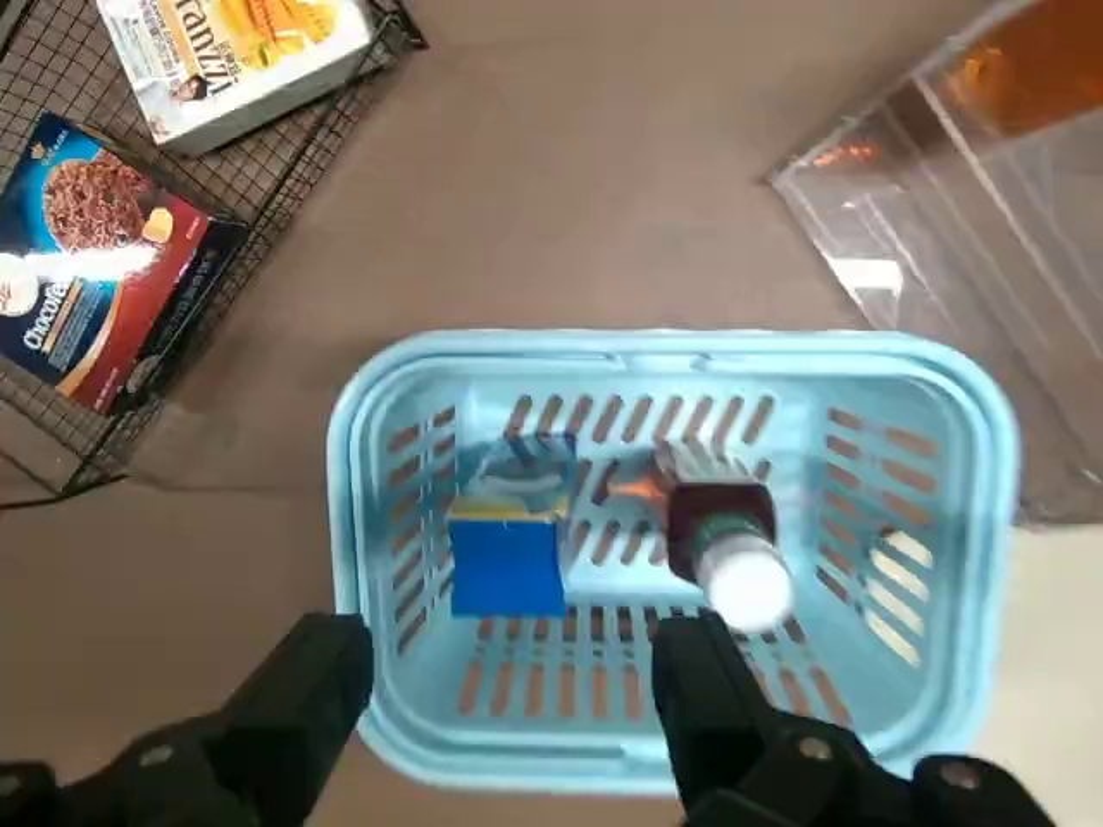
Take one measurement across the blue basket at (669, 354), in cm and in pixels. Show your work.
Physical span ≈ 32.2 cm
Edges: (331, 561), (1005, 564)
Span in the image = √((1005 − 331)² + (564 − 561)²) = 674 px
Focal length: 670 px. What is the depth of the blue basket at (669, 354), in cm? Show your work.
Depth = focal length × physical span / span in the image = 670 × 32.2 / 674 = 32.0 cm
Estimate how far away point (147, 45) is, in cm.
42.0
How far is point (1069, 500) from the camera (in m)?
0.482
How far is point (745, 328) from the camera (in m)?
0.474
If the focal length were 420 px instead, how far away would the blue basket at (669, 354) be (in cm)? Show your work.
Depth = focal length × physical span / span in the image = 420 × 32.2 / 674 = 20.1 cm
